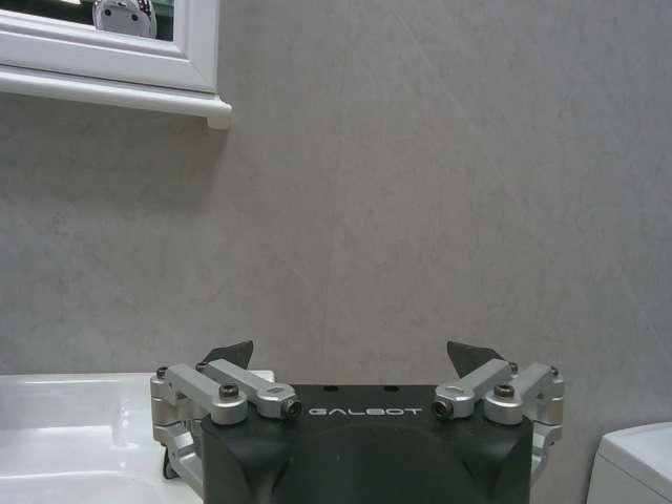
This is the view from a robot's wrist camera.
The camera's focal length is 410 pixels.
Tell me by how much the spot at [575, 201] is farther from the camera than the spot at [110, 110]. 8.2in behind.
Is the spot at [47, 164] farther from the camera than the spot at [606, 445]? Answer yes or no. No
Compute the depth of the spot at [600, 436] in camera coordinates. Roughly 33.4in.
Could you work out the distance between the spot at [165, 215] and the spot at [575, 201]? Straight line: 28.2in.
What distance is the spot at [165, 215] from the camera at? It's 23.0in away.
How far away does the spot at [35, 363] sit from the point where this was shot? That's 22.5in.
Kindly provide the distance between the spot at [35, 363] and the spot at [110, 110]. 14.5in or so.
